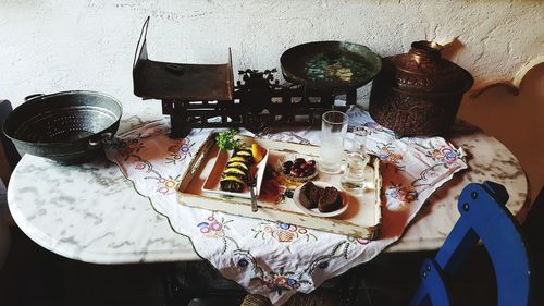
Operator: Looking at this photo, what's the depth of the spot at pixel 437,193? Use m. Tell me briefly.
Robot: I'd estimate 1.3 m.
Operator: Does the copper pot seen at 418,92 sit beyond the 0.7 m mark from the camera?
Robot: Yes
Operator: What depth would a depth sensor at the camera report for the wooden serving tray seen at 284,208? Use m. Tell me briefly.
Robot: Somewhere near 1.2 m.
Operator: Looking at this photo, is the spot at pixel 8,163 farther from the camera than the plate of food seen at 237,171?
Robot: Yes
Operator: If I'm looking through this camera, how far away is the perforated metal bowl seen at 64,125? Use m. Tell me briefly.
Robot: 1.5 m.
